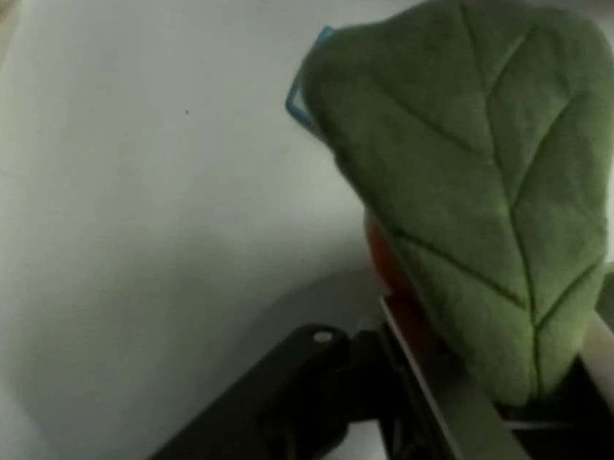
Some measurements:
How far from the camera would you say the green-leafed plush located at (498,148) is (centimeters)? 9.0cm
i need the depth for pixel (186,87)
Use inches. 8.2in
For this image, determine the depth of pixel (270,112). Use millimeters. 204mm
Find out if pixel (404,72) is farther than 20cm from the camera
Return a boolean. false
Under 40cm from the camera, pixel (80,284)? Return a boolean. true
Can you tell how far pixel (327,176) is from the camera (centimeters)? 20.4cm
